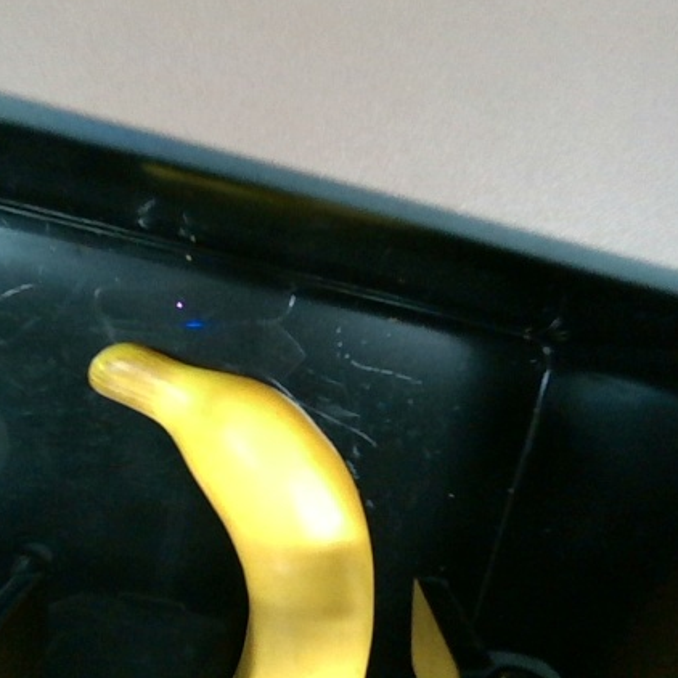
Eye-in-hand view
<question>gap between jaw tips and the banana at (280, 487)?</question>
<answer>36 millimetres</answer>
